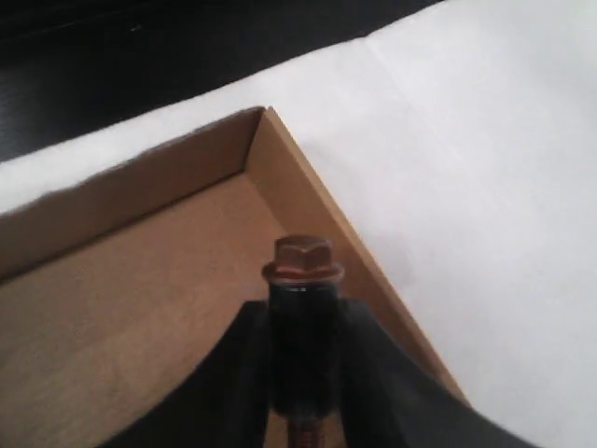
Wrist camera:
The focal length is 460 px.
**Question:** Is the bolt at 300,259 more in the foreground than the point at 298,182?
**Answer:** yes

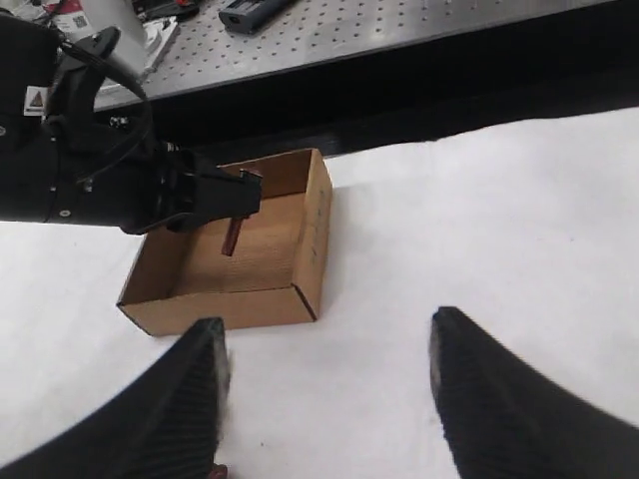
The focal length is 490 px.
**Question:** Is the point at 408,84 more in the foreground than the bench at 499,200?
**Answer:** no

